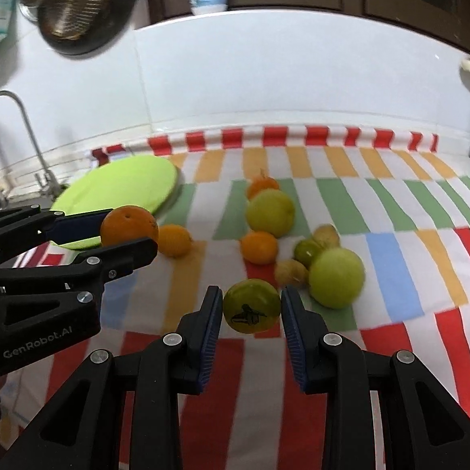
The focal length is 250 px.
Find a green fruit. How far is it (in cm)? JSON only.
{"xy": [251, 306], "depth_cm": 11.3}
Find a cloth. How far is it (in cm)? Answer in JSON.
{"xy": [430, 263], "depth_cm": 21.4}
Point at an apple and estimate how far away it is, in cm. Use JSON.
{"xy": [336, 277], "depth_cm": 17.6}
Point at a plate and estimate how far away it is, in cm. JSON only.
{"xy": [119, 186], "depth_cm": 35.2}
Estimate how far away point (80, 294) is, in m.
0.078
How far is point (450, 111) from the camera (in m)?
0.364
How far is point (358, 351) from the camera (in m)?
0.070
